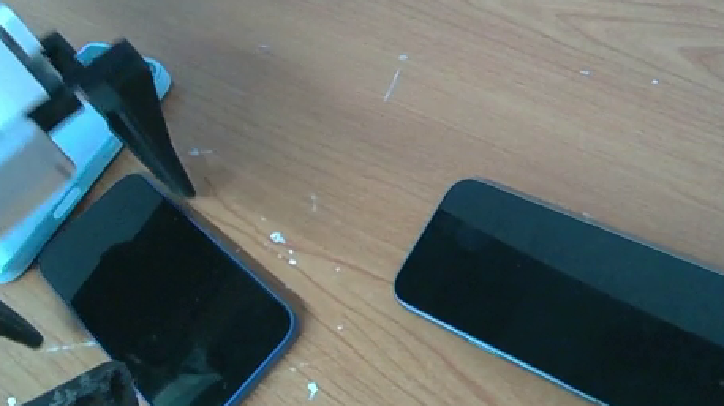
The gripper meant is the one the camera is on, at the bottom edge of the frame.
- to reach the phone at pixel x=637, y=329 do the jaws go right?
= Yes
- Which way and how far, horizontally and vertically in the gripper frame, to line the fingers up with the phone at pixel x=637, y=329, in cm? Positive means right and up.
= (8.1, -9.8)
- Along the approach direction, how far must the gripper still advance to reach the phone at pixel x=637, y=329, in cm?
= 12.5
